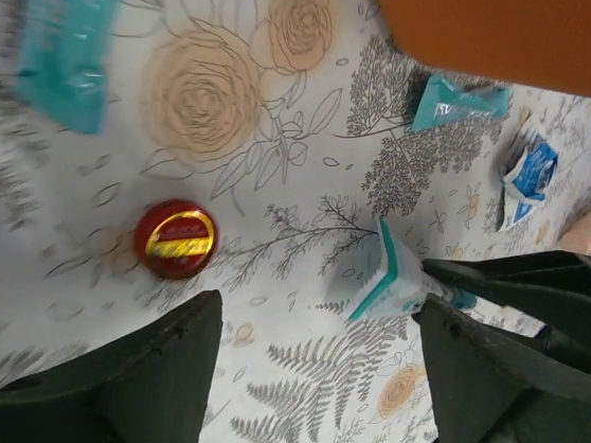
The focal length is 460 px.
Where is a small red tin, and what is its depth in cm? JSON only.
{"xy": [177, 231], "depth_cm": 13.8}
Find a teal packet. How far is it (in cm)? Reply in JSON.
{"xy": [61, 77], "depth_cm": 10.2}
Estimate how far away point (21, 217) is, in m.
0.12
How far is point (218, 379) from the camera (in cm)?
18.6
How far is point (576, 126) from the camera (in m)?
0.34
